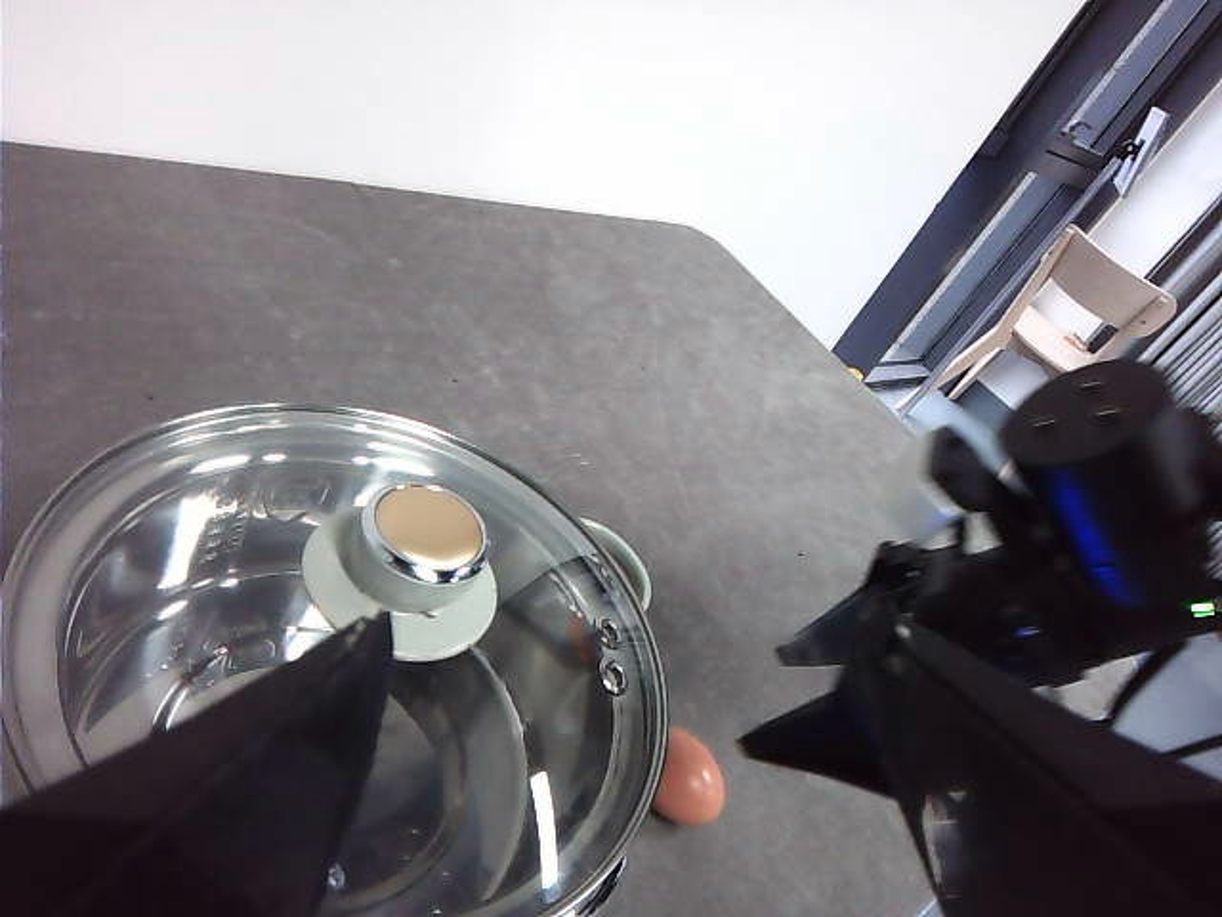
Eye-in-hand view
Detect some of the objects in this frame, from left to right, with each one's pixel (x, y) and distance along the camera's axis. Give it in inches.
1. glass pot lid: [522, 736], 16.2 in
2. red egg-shaped object: [692, 788], 18.7 in

